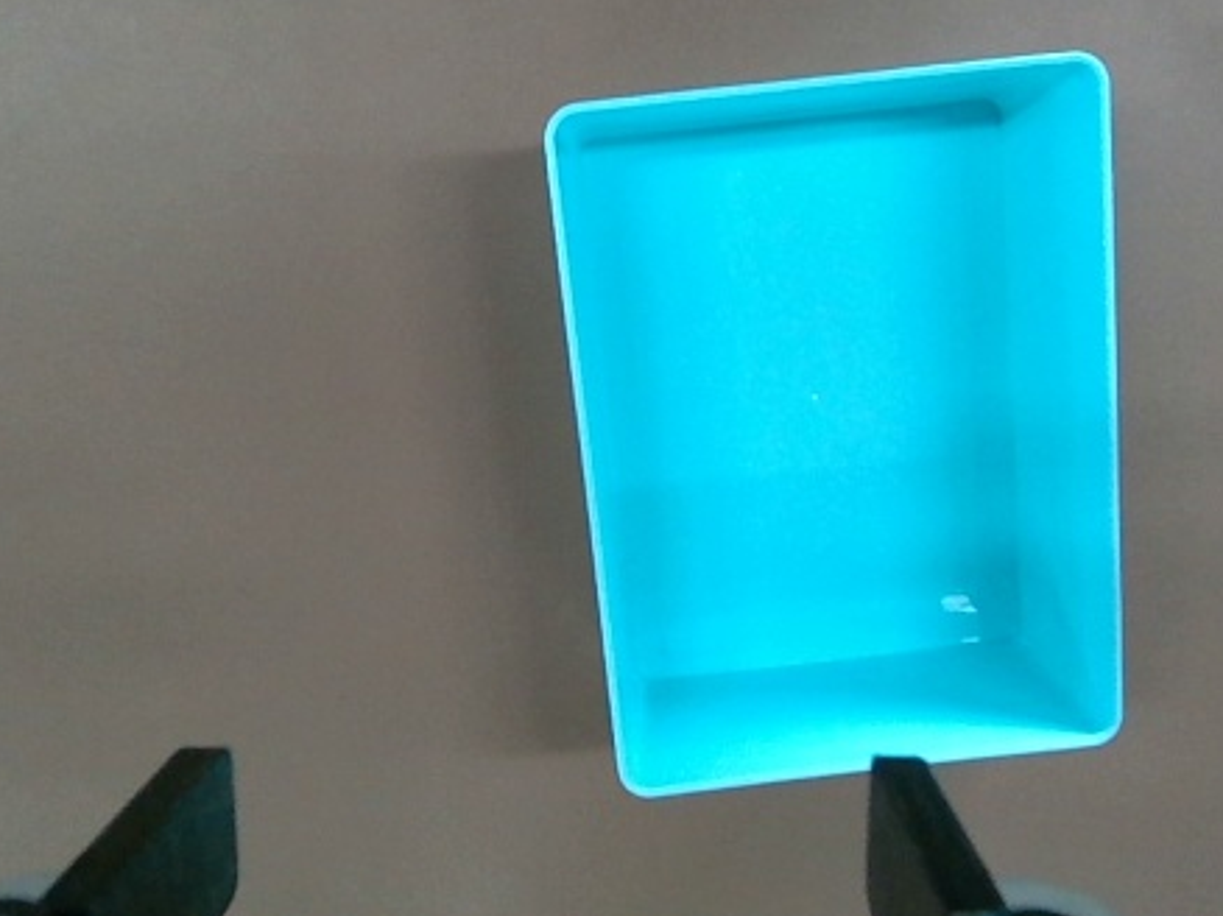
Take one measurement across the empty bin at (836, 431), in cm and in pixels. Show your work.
Physical size ≈ 25.9 cm
Opposite edges: (581, 454), (1114, 395)
Size in pixels = sqrt((1114 - 581)^2 + (454 - 395)^2) = 536 px
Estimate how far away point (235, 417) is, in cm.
57.4
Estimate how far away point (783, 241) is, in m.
0.567
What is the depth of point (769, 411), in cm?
58.3
